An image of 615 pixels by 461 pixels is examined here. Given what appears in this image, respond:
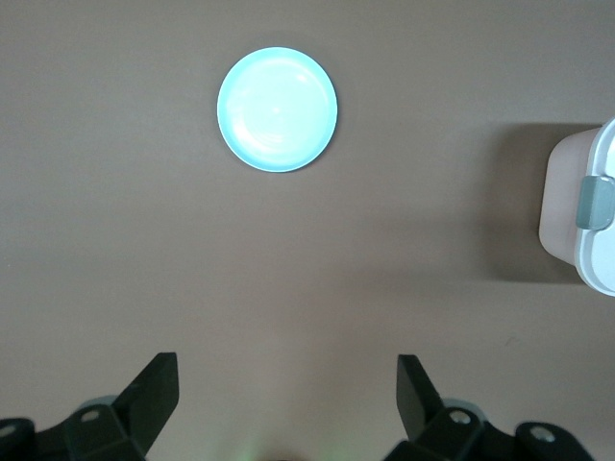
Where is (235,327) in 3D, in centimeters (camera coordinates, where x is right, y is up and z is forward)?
(-13.1, -16.3, 65.1)

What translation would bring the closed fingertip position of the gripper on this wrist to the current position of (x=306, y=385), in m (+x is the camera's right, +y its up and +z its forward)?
(0.002, -0.208, 0.501)

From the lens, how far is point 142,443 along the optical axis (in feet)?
0.418

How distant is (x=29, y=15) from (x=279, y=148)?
0.437m

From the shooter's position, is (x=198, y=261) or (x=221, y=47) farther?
(x=198, y=261)

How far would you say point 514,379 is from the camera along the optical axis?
0.650m

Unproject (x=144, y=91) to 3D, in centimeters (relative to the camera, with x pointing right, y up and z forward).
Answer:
(-26.4, 22.8, 58.9)

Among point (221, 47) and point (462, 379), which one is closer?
point (221, 47)

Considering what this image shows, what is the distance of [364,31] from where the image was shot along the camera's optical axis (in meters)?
0.564

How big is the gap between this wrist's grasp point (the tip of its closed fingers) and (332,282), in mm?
470

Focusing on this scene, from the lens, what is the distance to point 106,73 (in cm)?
58.6

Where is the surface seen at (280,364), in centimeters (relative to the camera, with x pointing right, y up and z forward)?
(-5.4, -23.0, 66.0)

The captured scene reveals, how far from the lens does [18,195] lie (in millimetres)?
624

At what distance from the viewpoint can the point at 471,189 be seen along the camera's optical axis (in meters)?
0.598

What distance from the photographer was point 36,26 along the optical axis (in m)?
0.578

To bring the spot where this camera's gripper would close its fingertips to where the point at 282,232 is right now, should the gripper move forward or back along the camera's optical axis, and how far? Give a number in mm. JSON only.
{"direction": "forward", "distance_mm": 456}

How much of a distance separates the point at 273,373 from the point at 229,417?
0.404ft

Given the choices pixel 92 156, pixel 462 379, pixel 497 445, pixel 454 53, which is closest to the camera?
pixel 497 445

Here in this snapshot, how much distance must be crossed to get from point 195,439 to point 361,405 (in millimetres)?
317

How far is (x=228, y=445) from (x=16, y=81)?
72.1cm

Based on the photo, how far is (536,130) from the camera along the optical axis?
22.80 inches

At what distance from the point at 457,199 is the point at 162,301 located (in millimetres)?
527

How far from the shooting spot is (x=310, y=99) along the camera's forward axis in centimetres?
57.5

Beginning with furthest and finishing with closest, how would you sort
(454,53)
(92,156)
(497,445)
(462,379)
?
(462,379)
(92,156)
(454,53)
(497,445)

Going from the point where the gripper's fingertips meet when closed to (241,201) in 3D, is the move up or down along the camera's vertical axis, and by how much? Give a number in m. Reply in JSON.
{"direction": "up", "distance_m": 0.117}

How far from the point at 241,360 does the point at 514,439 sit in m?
0.612
